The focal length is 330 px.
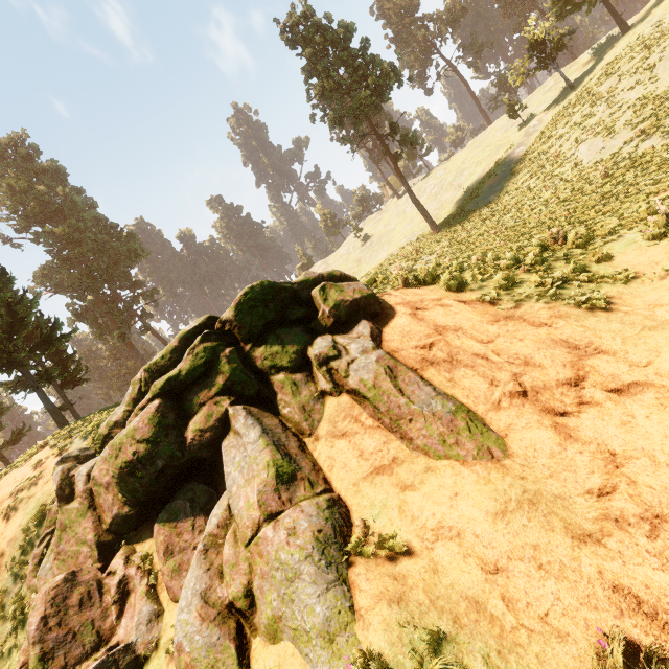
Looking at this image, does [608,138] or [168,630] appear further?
[608,138]

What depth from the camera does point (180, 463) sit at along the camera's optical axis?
26.1ft

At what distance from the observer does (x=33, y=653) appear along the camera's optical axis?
6805 mm

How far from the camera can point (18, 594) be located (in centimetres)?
941

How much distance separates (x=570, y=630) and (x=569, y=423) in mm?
3086

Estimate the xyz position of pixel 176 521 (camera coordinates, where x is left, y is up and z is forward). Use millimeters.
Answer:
(3763, -4434, 7949)

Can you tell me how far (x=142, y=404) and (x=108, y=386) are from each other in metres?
66.8

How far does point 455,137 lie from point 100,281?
3080 inches

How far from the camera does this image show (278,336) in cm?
866

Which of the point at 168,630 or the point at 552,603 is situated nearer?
the point at 552,603

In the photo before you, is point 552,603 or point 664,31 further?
point 664,31

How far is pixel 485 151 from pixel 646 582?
4664 centimetres

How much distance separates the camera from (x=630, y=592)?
390cm

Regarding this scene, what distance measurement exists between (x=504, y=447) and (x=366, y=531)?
9.08 ft

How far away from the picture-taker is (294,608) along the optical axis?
4.58 m

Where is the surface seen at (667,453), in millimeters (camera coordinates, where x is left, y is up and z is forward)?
(-4945, -1762, 4969)

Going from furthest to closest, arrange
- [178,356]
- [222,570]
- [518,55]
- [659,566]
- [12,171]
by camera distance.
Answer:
[518,55]
[12,171]
[178,356]
[222,570]
[659,566]

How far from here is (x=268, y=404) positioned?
843cm

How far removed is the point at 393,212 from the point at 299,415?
5330 cm

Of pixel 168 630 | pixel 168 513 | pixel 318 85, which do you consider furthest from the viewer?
pixel 318 85

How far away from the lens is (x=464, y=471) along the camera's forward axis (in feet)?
18.6

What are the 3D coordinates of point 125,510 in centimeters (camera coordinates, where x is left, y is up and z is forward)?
(538, -455, 863)

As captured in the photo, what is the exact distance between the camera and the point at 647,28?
2417cm
